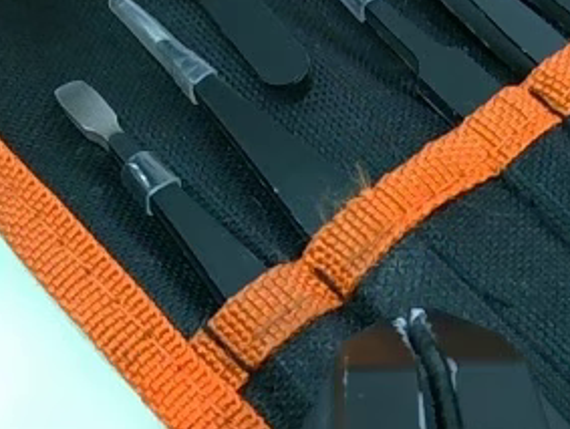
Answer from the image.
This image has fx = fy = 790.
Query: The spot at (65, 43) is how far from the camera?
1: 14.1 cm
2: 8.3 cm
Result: 1
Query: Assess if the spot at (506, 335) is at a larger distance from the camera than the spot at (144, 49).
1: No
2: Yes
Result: 1
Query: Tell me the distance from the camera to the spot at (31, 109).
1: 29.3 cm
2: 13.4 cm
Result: 2
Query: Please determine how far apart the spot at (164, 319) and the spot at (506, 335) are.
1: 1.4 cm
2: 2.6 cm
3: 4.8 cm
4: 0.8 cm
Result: 3
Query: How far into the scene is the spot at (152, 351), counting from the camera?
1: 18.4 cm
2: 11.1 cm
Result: 2
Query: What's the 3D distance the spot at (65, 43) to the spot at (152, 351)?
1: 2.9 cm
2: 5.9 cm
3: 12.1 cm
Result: 2
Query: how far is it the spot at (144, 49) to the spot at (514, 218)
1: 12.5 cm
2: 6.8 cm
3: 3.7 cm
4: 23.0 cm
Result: 2
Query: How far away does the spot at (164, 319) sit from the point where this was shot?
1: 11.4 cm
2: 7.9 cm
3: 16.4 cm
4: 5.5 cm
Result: 1
